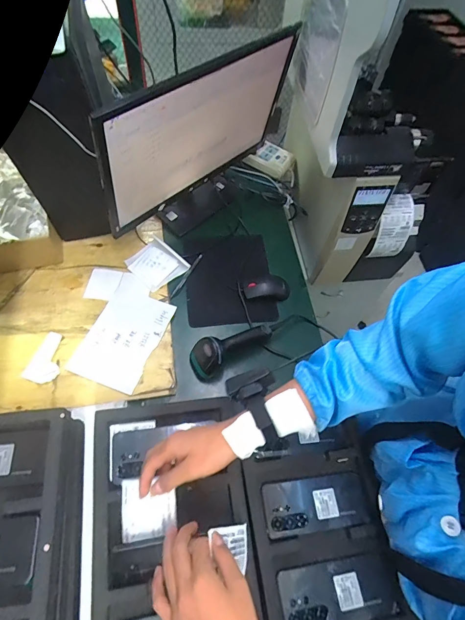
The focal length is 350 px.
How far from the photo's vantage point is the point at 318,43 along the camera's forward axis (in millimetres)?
692

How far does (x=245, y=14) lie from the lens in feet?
3.63

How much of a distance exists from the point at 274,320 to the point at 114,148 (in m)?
0.47

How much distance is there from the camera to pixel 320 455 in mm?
619

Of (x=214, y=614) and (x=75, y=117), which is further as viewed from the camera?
(x=75, y=117)

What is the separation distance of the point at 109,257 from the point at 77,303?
5.54 inches

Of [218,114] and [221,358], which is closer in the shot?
[221,358]

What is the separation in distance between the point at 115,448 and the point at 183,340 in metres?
0.27

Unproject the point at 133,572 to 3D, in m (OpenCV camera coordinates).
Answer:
(-0.131, 0.349, 0.468)

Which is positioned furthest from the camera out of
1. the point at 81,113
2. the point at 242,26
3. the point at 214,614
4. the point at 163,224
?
the point at 242,26

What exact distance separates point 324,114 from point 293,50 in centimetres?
22.9

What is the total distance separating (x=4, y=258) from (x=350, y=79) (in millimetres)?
758

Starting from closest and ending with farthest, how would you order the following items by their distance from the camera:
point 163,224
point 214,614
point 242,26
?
1. point 214,614
2. point 163,224
3. point 242,26

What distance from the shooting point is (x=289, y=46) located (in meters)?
0.78

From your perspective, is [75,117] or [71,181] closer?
[75,117]

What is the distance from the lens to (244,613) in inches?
14.47

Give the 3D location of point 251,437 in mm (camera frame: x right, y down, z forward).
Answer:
(26, 169, 467)

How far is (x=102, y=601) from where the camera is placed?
45.2cm

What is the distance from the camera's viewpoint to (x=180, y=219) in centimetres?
91.4

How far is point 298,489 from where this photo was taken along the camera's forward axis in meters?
0.59

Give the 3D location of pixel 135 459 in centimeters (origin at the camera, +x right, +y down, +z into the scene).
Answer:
(-15.1, 23.2, 54.8)

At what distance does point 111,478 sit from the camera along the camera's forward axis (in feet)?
1.74

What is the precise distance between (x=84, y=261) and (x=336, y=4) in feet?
2.32
